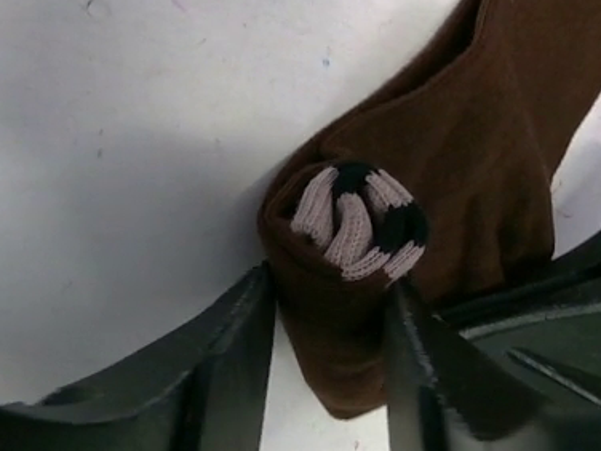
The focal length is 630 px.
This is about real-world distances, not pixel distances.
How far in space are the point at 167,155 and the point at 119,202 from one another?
0.013 m

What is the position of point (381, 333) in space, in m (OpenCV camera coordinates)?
(0.020, 0.026, 0.154)

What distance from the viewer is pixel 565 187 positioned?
0.225 m

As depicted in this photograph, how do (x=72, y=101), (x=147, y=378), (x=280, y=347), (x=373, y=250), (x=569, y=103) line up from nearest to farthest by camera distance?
(x=147, y=378) → (x=72, y=101) → (x=373, y=250) → (x=280, y=347) → (x=569, y=103)

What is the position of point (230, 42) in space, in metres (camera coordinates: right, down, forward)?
(-0.014, -0.037, 0.127)

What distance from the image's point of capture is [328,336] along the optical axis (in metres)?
0.153

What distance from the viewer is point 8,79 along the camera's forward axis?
10.8 cm

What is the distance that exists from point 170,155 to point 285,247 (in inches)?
1.21

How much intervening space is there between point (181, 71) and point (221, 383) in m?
0.062

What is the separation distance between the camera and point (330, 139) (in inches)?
5.86

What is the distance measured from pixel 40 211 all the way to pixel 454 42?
10.3 centimetres

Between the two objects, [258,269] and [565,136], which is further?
[565,136]

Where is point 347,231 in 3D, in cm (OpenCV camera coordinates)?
(1.0, 0.1, 13.5)

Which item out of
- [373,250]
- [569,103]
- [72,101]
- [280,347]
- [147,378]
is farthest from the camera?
[569,103]

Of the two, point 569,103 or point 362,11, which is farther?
point 569,103

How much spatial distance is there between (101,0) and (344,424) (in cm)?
14.9

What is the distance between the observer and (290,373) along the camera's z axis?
0.179m

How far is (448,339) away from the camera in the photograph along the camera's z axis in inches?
3.89

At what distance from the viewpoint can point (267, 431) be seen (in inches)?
7.26

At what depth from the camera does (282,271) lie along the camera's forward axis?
5.60 inches

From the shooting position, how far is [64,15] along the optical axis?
10.8cm

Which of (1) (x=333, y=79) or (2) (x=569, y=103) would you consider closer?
(1) (x=333, y=79)

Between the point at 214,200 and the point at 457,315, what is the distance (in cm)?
8.2
